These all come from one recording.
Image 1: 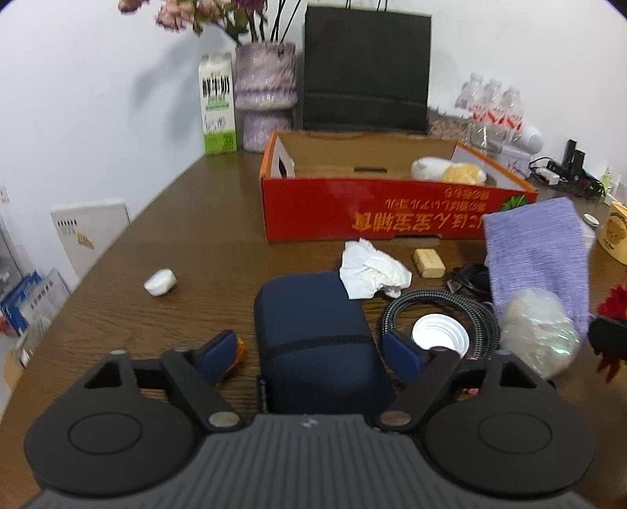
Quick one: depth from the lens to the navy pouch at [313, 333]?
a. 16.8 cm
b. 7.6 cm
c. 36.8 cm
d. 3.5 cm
a
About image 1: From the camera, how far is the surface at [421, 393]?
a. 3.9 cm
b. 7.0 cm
b
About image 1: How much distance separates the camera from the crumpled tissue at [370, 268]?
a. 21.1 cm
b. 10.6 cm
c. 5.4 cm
a
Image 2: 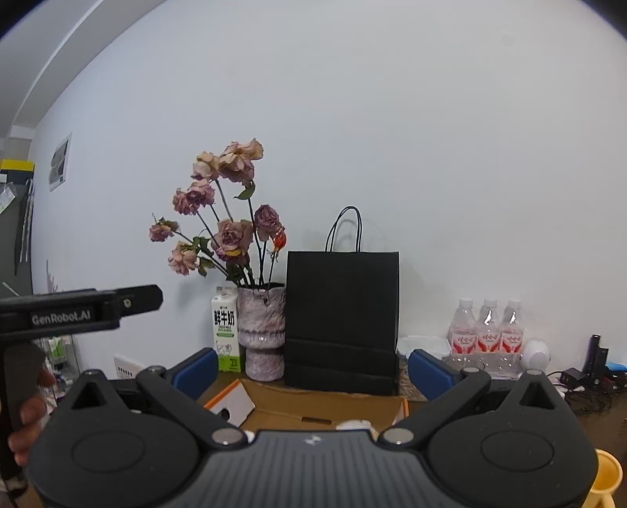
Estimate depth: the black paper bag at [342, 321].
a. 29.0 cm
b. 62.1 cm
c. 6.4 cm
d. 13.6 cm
b
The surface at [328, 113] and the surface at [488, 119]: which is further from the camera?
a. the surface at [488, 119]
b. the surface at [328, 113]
b
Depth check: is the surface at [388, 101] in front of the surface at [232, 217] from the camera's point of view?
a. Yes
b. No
a
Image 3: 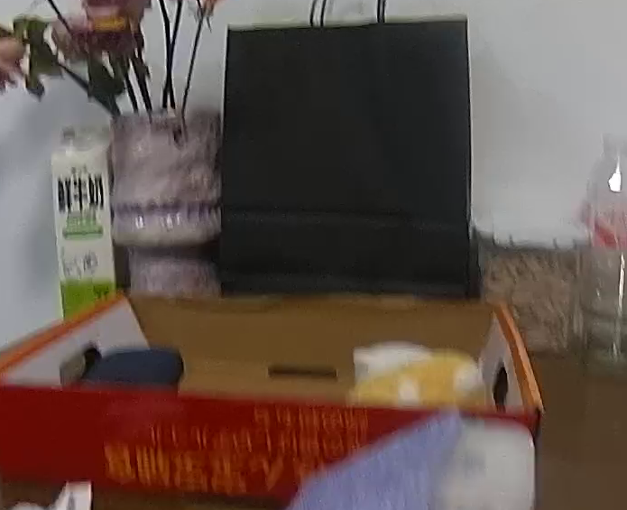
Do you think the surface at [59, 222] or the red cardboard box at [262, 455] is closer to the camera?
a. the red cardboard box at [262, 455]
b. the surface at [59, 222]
a
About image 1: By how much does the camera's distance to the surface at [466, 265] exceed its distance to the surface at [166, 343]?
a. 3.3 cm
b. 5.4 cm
b
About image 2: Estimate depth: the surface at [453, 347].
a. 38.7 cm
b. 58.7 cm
b
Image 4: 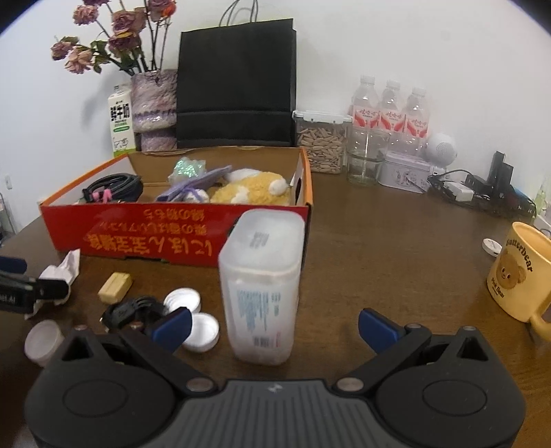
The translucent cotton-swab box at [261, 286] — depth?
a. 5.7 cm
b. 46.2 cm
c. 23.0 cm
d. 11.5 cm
d
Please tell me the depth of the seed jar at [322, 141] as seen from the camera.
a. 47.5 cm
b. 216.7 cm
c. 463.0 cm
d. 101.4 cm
a
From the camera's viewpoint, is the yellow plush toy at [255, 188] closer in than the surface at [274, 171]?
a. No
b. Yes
b
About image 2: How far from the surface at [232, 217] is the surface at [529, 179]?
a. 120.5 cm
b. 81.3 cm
b
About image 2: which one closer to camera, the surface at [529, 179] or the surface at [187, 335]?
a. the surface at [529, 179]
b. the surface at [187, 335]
a
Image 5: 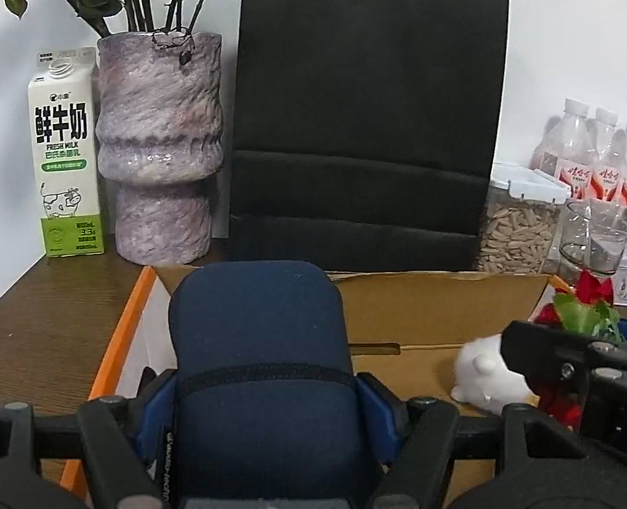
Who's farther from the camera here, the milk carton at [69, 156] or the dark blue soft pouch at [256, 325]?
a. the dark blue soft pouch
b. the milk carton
b
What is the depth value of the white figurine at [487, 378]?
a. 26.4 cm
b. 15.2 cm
a
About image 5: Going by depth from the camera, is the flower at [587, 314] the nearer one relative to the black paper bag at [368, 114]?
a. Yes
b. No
a
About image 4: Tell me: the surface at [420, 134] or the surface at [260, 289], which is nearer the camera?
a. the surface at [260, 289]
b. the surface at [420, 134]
a
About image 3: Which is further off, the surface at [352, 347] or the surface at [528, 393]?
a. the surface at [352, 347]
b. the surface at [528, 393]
a
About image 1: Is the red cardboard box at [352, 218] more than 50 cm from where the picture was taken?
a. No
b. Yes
a
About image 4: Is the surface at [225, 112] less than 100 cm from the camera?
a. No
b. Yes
b
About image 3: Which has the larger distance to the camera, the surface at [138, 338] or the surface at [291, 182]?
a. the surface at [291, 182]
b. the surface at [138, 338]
a
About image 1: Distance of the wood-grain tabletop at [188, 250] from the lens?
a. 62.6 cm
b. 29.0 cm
b
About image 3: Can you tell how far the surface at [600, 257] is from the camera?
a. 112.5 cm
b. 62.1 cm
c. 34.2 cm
b
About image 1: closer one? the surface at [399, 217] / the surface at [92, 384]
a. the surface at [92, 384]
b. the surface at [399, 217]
a
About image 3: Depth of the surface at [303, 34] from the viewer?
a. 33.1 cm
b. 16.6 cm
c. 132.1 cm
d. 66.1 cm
d
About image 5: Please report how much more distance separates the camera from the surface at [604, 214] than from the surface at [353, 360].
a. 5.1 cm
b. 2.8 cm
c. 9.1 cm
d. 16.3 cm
d
